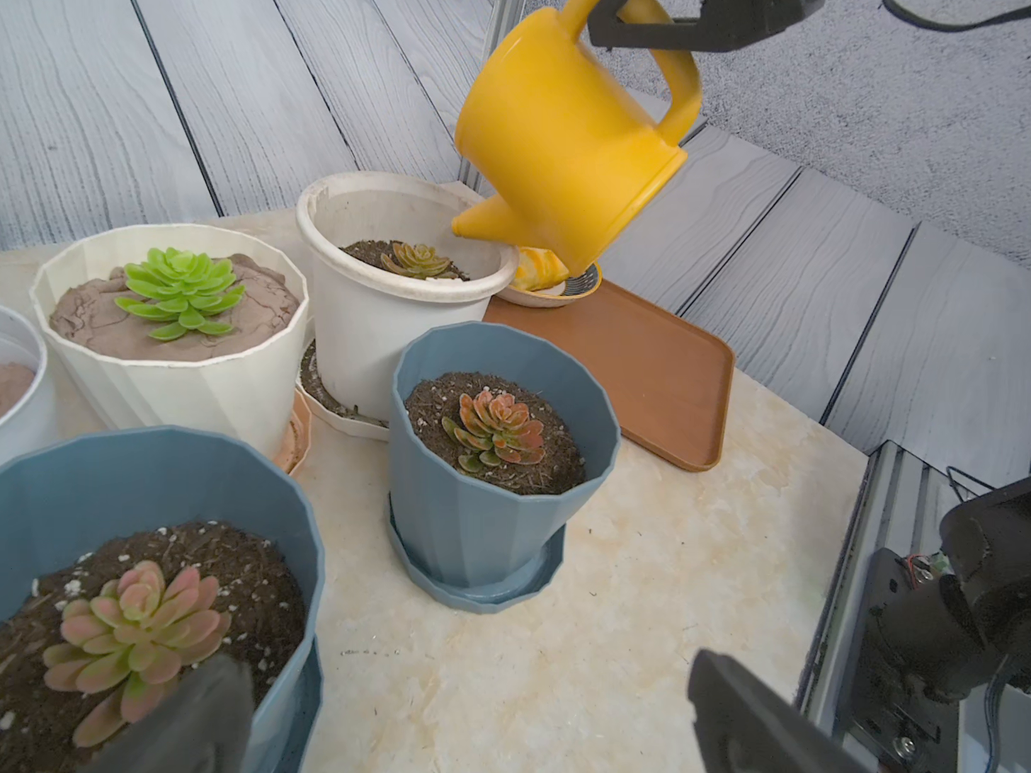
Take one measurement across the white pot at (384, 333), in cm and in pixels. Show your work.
Real span ≈ 17.7 cm
Edge pixels: (316, 339), (457, 183)
Apparent span = √((457 - 316)² + (339 - 183)²) = 210 px
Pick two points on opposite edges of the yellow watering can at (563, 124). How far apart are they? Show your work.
Real span ≈ 12.1 cm
Edge pixels: (490, 58), (649, 202)
Apparent span = √((649 - 490)² + (202 - 58)²) = 215 px
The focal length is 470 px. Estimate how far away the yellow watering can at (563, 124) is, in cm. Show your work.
Depth = focal length · real span / apparent span = 470 · 12.1 / 215 = 26.5 cm
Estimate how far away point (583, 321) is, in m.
0.596
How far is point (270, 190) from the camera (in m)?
0.605
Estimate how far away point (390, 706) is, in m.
0.267
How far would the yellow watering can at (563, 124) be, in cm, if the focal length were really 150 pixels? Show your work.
Depth = focal length · real span / apparent span = 150 · 12.1 / 215 = 8.4 cm
